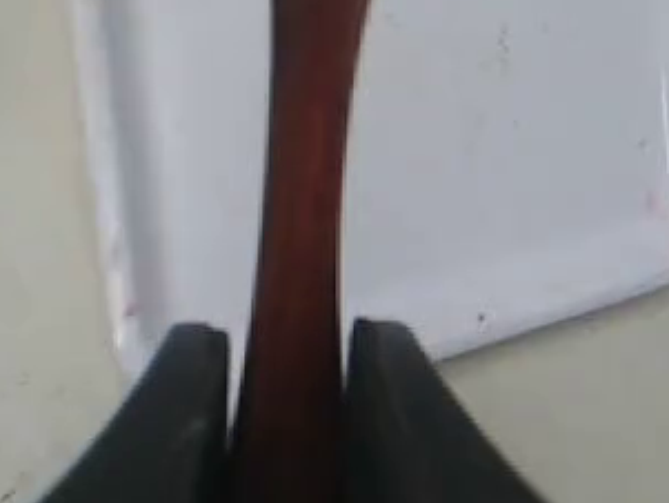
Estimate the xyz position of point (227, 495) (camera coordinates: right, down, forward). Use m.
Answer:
(-0.010, 0.023, 0.106)

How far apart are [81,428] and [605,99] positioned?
0.167 metres

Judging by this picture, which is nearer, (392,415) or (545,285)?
(392,415)

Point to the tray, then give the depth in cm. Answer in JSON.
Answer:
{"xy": [567, 47], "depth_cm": 30.1}

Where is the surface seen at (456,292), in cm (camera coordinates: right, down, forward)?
(3.2, 1.1, 29.6)

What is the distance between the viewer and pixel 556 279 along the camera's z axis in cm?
31.0

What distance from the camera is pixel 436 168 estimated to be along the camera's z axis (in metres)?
0.287

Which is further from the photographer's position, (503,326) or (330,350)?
(503,326)

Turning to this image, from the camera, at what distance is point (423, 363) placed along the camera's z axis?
4.24 inches

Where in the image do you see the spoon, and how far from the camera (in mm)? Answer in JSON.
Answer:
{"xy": [312, 1], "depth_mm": 93}

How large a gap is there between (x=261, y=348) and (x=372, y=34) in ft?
0.590

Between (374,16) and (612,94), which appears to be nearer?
(374,16)

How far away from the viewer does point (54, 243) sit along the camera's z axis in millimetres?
245

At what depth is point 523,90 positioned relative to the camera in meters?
0.296

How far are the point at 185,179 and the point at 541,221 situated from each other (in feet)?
0.345

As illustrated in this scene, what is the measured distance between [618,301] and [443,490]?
0.818 feet

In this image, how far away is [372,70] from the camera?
0.897 ft

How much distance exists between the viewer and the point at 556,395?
0.319 m

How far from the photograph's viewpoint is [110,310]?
252mm
